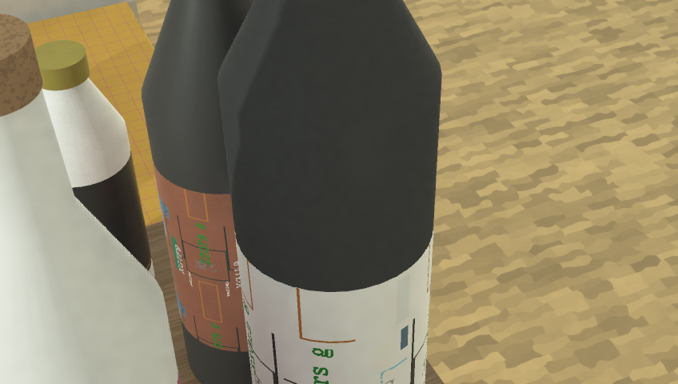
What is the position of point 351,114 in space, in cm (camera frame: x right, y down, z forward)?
(0.4, -2.8, 34.9)

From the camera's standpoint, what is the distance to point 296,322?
0.41m

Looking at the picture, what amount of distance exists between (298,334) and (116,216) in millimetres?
189

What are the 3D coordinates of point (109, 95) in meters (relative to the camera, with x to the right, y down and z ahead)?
(-0.187, -0.079, 0.797)

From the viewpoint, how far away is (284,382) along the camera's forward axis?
44.6 cm

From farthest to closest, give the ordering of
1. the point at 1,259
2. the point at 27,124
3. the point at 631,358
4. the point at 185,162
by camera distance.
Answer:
1. the point at 631,358
2. the point at 185,162
3. the point at 1,259
4. the point at 27,124

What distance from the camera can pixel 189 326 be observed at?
21.02 inches

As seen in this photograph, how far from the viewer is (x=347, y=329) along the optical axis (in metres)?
0.41

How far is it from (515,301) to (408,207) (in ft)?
3.58

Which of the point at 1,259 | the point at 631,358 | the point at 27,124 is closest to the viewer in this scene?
the point at 27,124

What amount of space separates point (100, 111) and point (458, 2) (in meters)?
1.70

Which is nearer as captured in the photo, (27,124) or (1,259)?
(27,124)

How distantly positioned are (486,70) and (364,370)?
1.56 metres

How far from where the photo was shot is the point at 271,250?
39.5 centimetres

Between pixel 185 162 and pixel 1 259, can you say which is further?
pixel 185 162

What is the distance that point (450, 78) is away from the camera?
191.2cm

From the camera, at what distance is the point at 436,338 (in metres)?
1.39

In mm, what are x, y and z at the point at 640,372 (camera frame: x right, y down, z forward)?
(411, 246, 1335)

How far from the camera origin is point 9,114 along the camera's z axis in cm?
27.7

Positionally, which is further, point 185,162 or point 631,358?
point 631,358

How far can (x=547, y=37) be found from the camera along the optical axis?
6.641ft

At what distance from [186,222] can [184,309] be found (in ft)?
0.24

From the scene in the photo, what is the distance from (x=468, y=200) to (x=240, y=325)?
1.14 meters
